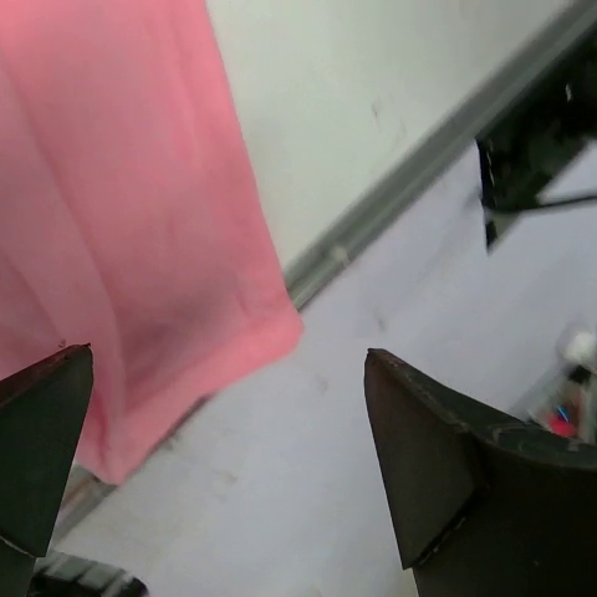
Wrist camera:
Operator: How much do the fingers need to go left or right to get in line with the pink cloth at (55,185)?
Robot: 0.074 m to the left
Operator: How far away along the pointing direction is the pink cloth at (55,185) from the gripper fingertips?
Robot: 0.084 m
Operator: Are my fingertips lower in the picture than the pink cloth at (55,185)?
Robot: yes
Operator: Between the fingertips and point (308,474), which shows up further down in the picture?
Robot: point (308,474)
